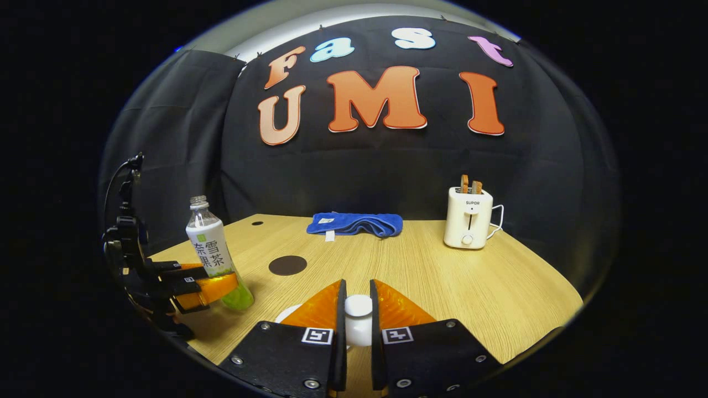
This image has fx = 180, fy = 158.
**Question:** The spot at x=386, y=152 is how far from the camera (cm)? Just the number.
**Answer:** 58.5

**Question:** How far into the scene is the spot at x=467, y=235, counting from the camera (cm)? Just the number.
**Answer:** 36.6

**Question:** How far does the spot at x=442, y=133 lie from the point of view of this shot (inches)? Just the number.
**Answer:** 19.4

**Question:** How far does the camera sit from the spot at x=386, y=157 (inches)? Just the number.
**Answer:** 23.4

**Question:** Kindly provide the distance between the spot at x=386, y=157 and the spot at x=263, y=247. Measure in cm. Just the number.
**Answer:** 52.9

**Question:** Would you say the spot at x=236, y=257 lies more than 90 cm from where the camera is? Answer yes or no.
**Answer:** no

